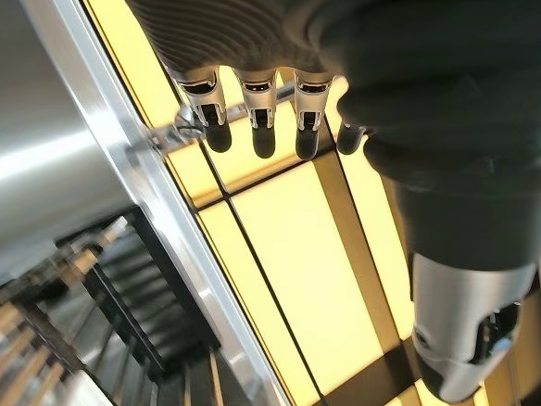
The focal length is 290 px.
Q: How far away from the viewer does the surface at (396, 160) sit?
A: The camera is 6.2 cm from the surface at (396, 160).
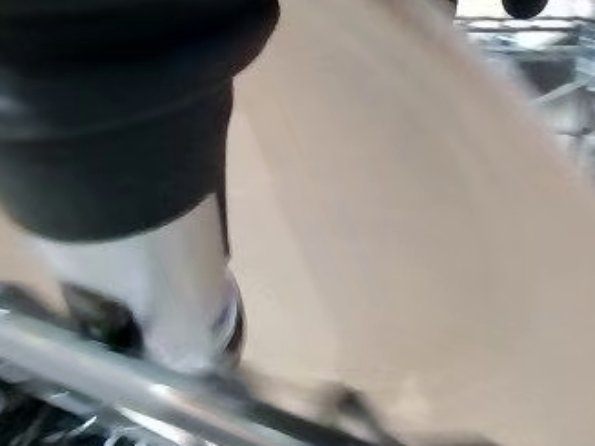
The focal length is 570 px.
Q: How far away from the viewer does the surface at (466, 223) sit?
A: The camera is 13.5 cm from the surface at (466, 223).
